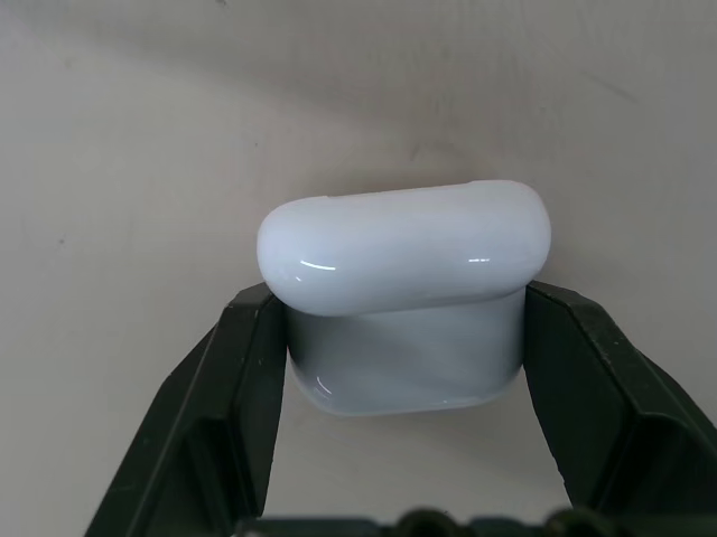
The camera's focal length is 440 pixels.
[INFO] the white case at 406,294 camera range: 8 cm
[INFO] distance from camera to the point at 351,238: 8 cm
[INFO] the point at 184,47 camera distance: 9 cm
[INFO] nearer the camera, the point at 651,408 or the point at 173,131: the point at 651,408
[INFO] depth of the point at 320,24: 9 cm
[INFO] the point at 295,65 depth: 9 cm
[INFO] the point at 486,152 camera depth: 9 cm
